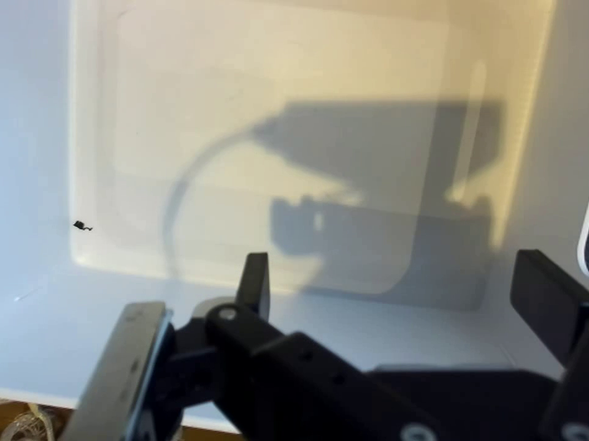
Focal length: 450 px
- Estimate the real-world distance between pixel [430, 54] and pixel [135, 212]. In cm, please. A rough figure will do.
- approximately 26cm
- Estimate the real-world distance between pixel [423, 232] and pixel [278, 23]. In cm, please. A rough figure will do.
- approximately 20cm
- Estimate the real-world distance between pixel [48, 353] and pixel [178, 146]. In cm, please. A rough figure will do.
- approximately 17cm
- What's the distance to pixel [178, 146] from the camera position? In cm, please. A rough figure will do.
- approximately 36cm
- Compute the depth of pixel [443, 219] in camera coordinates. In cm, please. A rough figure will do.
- approximately 36cm
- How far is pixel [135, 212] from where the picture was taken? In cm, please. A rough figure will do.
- approximately 38cm
